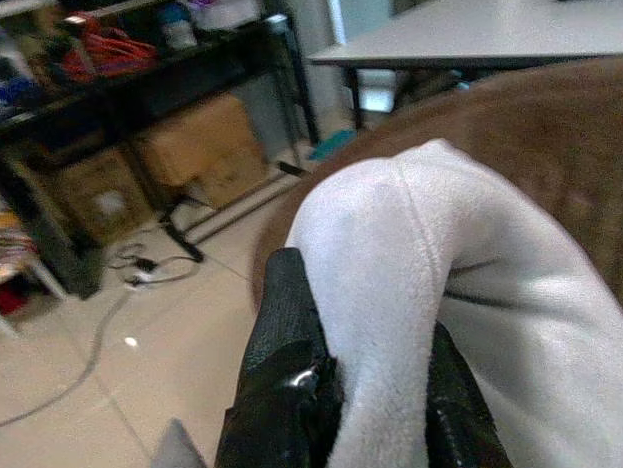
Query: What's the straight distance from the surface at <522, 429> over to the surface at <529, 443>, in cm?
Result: Estimated: 0.3 centimetres.
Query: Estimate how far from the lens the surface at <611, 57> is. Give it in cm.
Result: 48.1 centimetres.
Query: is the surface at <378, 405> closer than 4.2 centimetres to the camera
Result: no
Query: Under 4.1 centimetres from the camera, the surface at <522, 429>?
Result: no
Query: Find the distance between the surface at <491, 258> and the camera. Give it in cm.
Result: It's about 9.5 centimetres away.
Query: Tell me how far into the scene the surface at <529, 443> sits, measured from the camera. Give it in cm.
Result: 9.2 centimetres or so.
